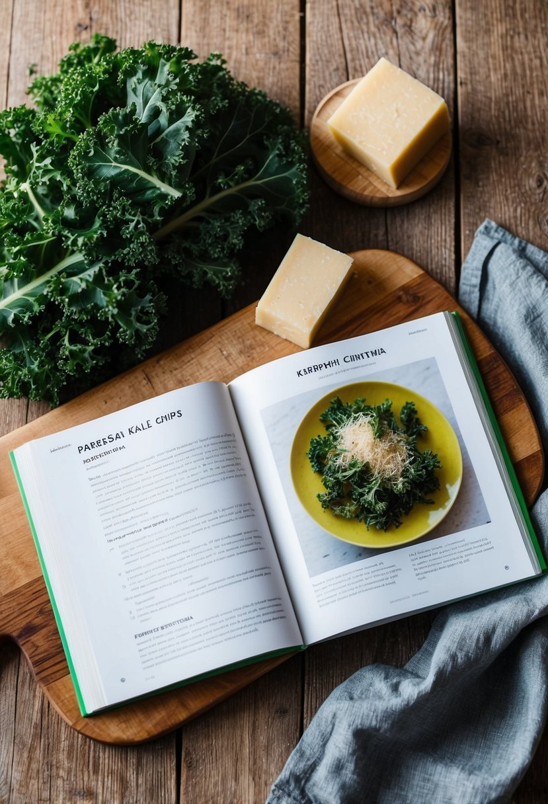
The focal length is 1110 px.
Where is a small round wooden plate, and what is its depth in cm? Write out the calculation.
Location: (361, 175)
Edge pixels: (310, 135), (429, 190)
Span in the image = sqrt((429 - 310)^2 + (190 - 135)^2) = 131 px
Real span ≈ 12.6 cm
Distance from the camera = focal length * real span / span in the image = 1110 * 12.6 / 131 = 106.8 cm
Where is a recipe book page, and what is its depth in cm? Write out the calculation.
Location: (155, 544)
Edge pixels: (129, 409), (182, 677)
Span in the image = sqrt((182 - 129)^2 + (677 - 409)^2) = 273 px
Real span ≈ 23.5 cm
Distance from the camera = focal length * real span / span in the image = 1110 * 23.5 / 273 = 95.5 cm
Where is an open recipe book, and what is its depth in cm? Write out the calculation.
Location: (272, 510)
Edge pixels: (47, 578), (498, 442)
Span in the image = sqrt((498 - 47)^2 + (578 - 442)^2) = 471 px
Real span ≈ 40.8 cm
Distance from the camera = focal length * real span / span in the image = 1110 * 40.8 / 471 = 96.2 cm
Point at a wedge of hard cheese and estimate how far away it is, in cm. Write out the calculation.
Location: (390, 122)
Edge pixels: (359, 160), (420, 82)
Span in the image = sqrt((420 - 359)^2 + (160 - 82)^2) = 99 px
Real span ≈ 9.3 cm
Distance from the camera = focal length * real span / span in the image = 1110 * 9.3 / 99 = 104.3 cm
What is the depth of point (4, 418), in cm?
103.6
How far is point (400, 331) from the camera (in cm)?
100.3
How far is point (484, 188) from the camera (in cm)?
108.1
